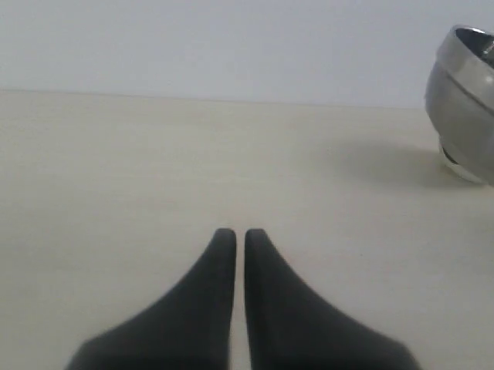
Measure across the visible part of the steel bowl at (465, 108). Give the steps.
Real span ≈ 18.4 cm
Edges: (459, 25), (459, 175)
Span in the image = 175 - 25 = 150 px
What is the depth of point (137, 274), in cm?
34.6
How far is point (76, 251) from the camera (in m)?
0.369
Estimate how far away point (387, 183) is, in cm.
47.9
